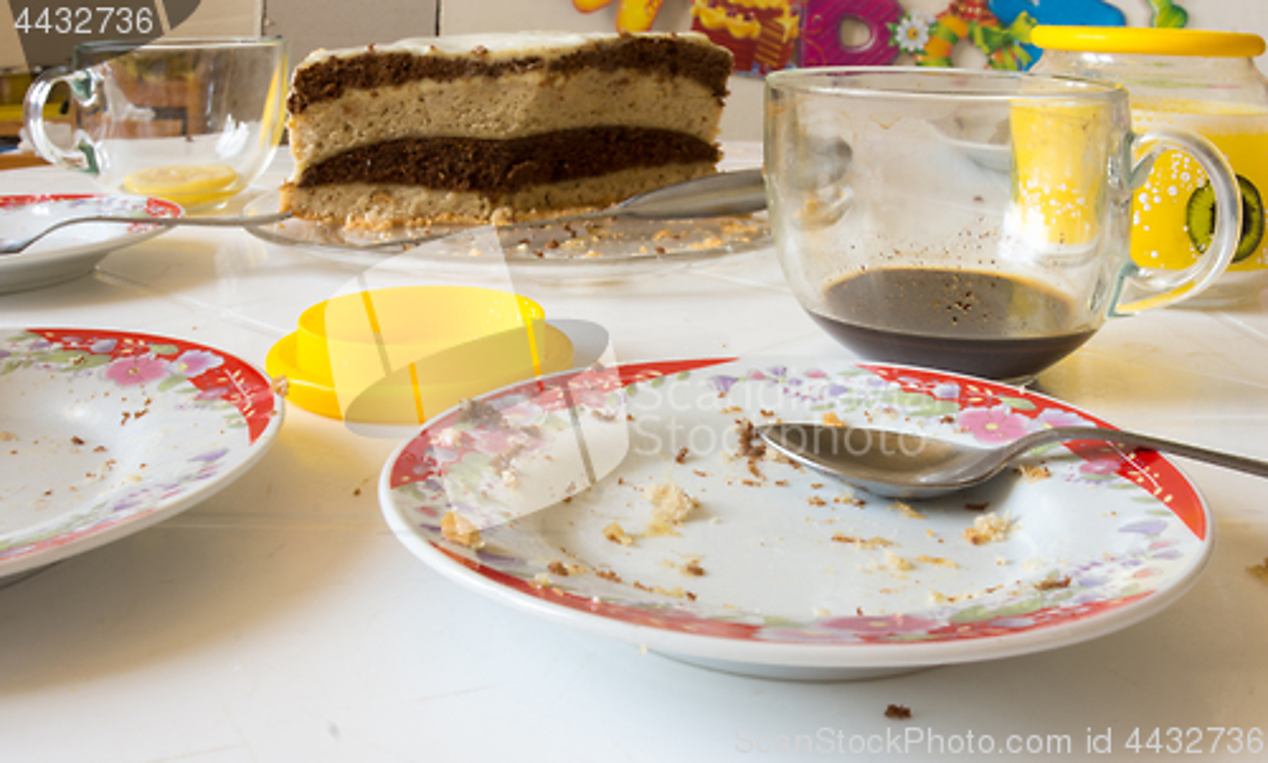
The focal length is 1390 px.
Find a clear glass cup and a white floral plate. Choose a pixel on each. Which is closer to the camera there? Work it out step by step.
Clear glass cup: pixel (970, 211), depth ≈ 37.7 cm
White floral plate: pixel (792, 525), depth ≈ 29.8 cm
Compare the depths: 29.8 < 37.7
Closer to the camera: white floral plate
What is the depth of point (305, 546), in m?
0.300
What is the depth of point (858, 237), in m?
0.378
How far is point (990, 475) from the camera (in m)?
0.301
